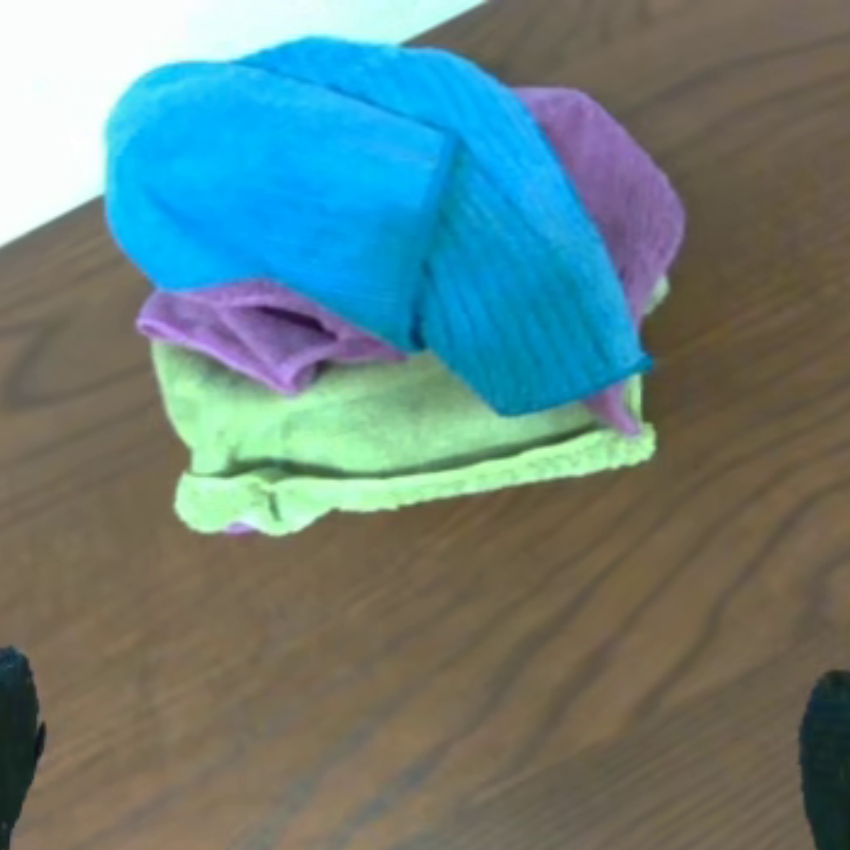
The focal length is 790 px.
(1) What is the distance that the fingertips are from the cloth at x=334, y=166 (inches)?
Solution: Roughly 7.9 inches.
